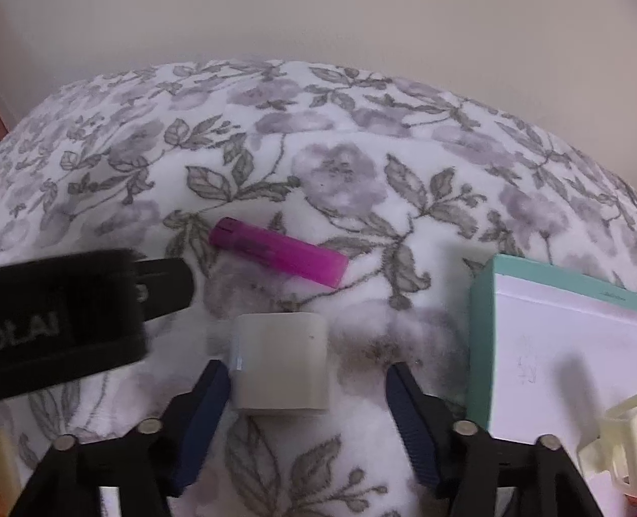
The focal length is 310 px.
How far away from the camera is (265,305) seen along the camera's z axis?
15.9cm

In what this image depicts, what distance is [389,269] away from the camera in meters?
0.17

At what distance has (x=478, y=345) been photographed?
0.13 meters

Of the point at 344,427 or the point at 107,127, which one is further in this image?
the point at 107,127

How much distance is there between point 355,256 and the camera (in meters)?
0.17

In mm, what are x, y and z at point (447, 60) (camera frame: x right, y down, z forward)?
(143, -220, 271)

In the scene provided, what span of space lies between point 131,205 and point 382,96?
24.8cm

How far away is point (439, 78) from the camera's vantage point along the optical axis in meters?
0.29

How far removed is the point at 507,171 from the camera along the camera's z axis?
0.724 feet

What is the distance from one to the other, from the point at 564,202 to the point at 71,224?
41.7 cm

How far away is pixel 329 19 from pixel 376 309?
327 mm

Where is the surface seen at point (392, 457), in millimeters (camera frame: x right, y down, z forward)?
(35, 89, 117)

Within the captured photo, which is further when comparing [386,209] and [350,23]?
[350,23]

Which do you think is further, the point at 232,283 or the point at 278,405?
the point at 232,283

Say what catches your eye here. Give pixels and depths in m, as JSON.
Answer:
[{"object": "white block", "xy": [280, 364], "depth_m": 0.118}, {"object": "teal box", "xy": [481, 332], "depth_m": 0.132}, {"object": "purple lighter", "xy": [276, 259], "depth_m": 0.166}, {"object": "floral blanket", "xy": [299, 473], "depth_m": 0.114}]

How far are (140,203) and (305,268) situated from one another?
141mm

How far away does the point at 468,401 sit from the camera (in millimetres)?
127

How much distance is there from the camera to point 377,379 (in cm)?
13.8
